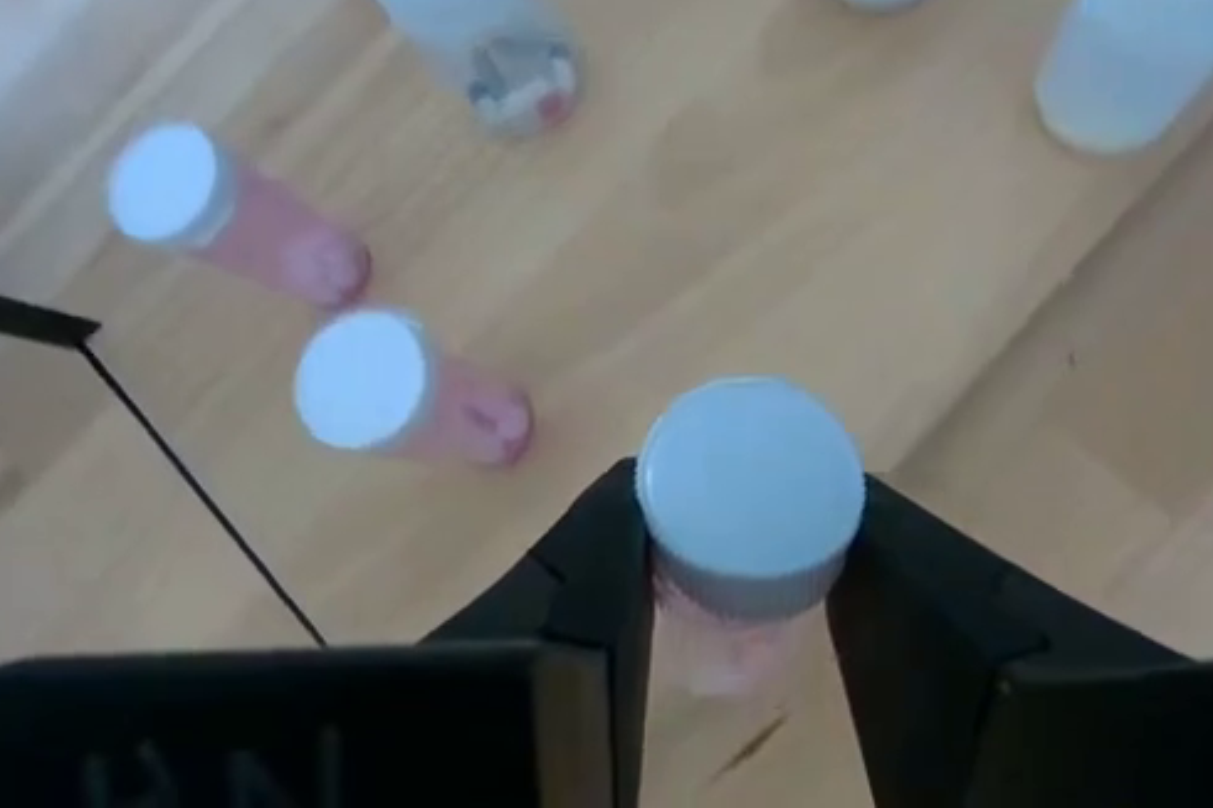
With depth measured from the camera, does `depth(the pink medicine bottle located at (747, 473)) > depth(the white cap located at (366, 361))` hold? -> No.
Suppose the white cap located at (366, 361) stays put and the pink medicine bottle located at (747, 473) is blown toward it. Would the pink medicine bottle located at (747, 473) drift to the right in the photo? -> No.
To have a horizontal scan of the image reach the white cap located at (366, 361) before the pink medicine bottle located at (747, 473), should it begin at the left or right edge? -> Left.
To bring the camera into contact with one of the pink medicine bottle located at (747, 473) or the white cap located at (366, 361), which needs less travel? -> The pink medicine bottle.
